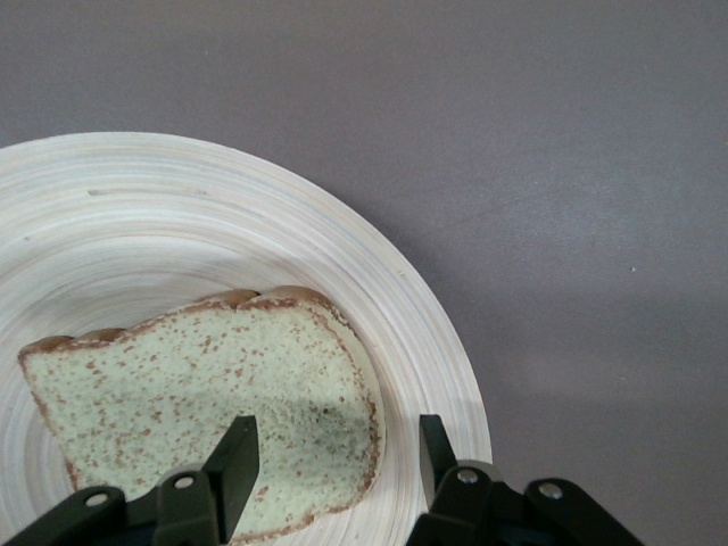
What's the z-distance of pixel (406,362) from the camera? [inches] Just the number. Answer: 7.4
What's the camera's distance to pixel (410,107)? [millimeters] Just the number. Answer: 215
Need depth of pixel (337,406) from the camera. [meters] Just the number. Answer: 0.183
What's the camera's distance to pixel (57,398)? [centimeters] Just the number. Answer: 18.8
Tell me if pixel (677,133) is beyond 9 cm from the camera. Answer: yes
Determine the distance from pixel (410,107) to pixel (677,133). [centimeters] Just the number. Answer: 13.6
